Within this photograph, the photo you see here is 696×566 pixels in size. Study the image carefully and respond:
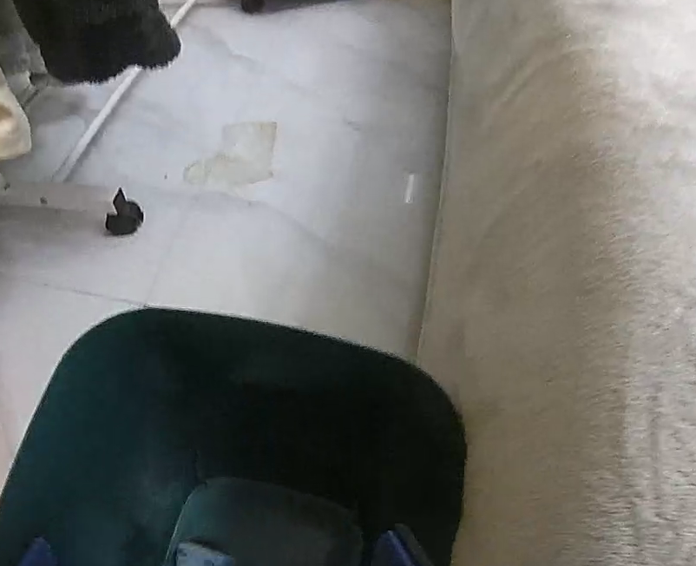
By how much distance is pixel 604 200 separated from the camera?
0.19 meters

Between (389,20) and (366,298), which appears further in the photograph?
(389,20)

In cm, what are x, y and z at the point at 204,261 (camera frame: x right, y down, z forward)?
(-17.6, -2.8, 64.5)

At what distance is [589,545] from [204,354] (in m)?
0.24

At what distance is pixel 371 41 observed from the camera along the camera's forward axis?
970 mm

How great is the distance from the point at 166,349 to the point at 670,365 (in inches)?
10.23

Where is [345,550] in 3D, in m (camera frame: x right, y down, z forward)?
(0.006, 0.240, 0.443)

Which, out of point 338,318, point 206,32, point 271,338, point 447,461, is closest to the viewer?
point 447,461

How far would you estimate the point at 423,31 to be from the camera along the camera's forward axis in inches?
39.82

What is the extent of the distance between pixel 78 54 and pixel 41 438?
12.56 inches

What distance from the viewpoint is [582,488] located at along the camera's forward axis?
13.1cm

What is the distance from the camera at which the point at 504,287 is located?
0.25 m

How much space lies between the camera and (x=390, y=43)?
96.9 centimetres

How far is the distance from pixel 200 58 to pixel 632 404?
3.171 feet

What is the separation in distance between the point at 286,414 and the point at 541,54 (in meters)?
0.30

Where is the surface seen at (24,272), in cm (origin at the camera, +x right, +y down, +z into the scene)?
(-42.6, -3.0, 62.3)

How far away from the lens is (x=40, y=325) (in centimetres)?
58.0

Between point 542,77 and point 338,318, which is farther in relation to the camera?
point 338,318

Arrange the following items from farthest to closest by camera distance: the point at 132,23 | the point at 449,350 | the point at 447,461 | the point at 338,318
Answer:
the point at 338,318, the point at 132,23, the point at 449,350, the point at 447,461

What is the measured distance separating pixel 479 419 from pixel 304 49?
87.9 centimetres

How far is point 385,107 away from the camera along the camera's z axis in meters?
0.84

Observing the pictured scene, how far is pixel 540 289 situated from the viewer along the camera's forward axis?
0.696 feet

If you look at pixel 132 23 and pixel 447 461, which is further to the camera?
pixel 132 23
